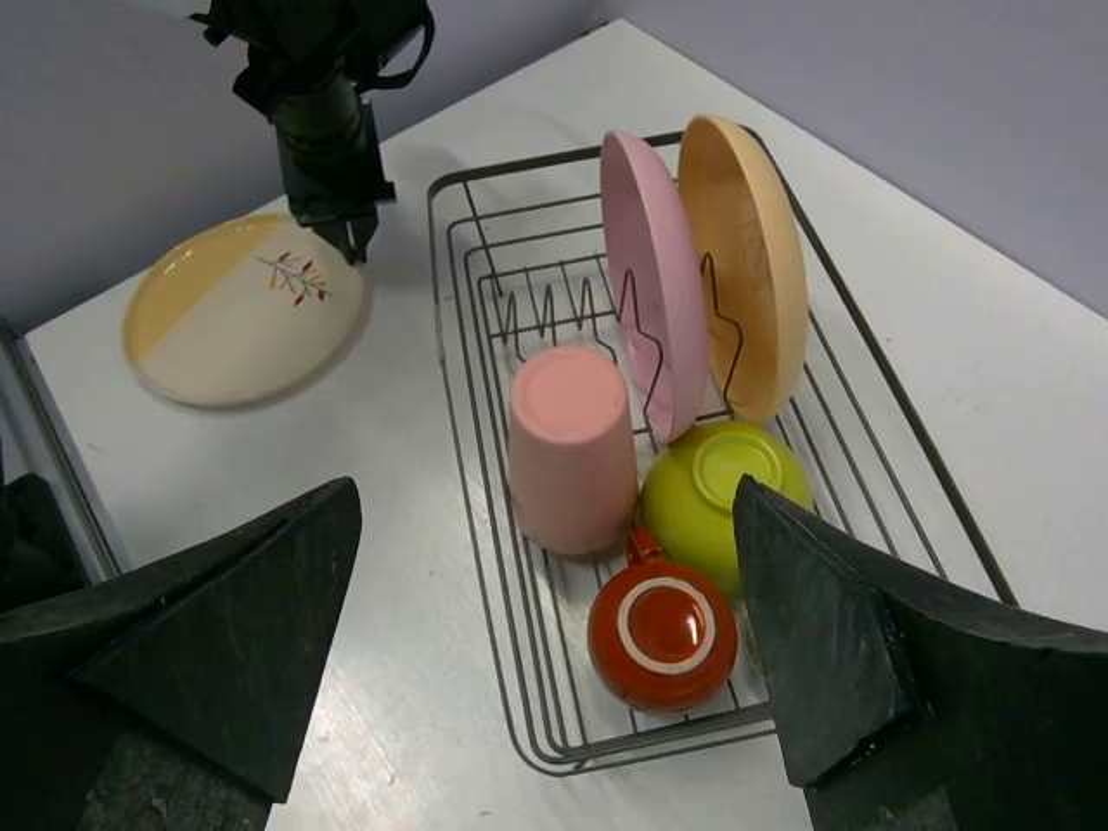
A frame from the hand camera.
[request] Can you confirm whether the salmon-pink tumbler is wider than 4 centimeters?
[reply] Yes
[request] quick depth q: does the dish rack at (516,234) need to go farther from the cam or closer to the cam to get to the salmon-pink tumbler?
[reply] Closer
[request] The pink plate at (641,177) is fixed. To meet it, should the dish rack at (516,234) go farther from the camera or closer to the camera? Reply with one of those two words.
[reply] Closer
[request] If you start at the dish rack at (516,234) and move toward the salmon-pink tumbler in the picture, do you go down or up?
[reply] Down
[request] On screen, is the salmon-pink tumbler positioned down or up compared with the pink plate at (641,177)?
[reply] Down
